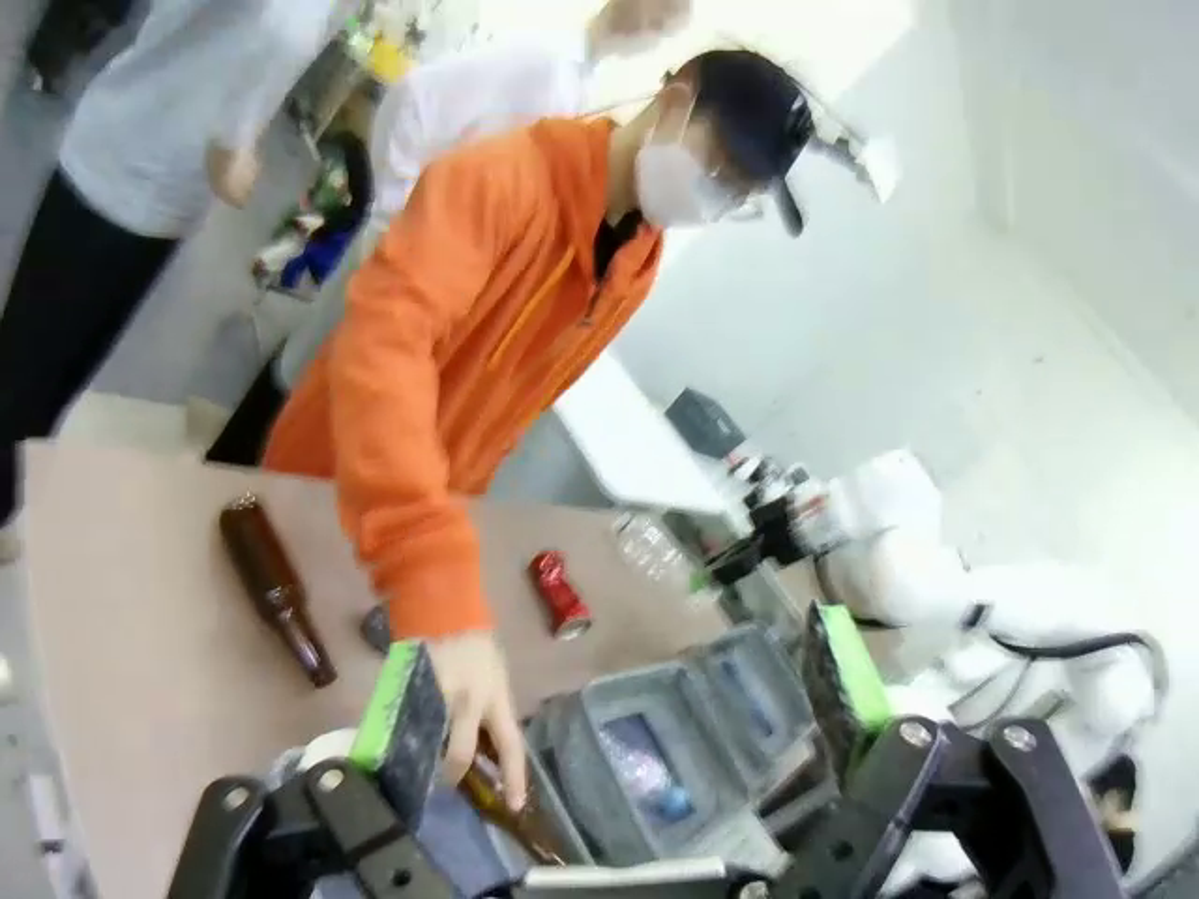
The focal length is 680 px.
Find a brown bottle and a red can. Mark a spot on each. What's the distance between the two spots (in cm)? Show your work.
Brown bottle: at (268, 575), depth: about 56.8 cm
Red can: at (568, 609), depth: about 90.9 cm
Offset across the image: about 27.9 cm
Depth offset = 90.9 - 56.8 = 34.1 cm
Straight-line distance = sqrt(offset across the image^2 + depth offset^2) = sqrt(27.9^2 + 34.1^2) = 44.1 cm
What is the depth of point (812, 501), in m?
0.838
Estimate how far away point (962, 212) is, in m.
2.972
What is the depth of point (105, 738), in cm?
37.8
